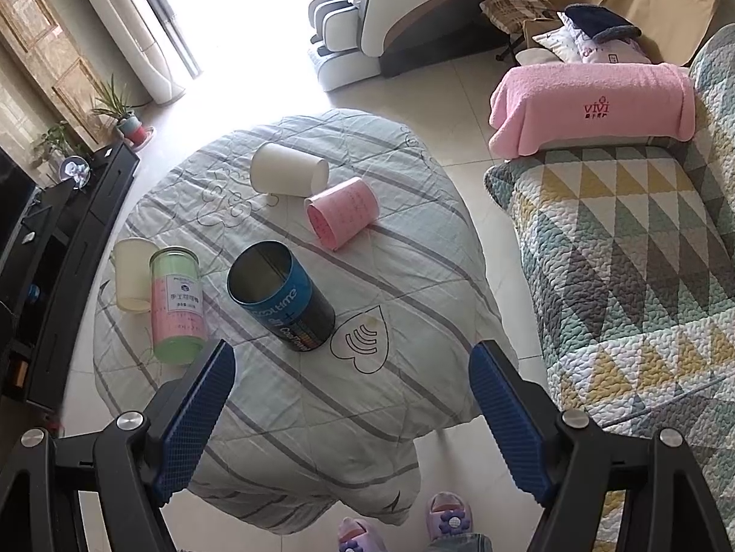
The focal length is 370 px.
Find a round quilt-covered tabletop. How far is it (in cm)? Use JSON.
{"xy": [296, 440], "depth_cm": 32.6}
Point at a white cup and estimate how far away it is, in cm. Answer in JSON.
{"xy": [289, 169], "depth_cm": 46.3}
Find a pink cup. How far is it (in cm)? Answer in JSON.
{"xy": [340, 213], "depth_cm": 40.2}
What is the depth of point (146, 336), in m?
0.439
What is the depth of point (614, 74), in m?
0.695
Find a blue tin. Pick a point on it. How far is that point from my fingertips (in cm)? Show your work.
Where the fingertips would meet: at (353, 352), depth: about 12.9 cm
Blue tin: at (280, 298), depth: about 30.0 cm
Forward = object depth - fingertip depth = 30.0 - 12.9 = 17.1 cm
Right of the fingertips: about -5.8 cm
Down from the fingertips: about 0.3 cm
Distance = sqrt(forward^2 + right^2 + down^2) = sqrt(17.1^2 + (-5.8)^2 + 0.3^2) = 18.1 cm
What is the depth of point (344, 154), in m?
0.525
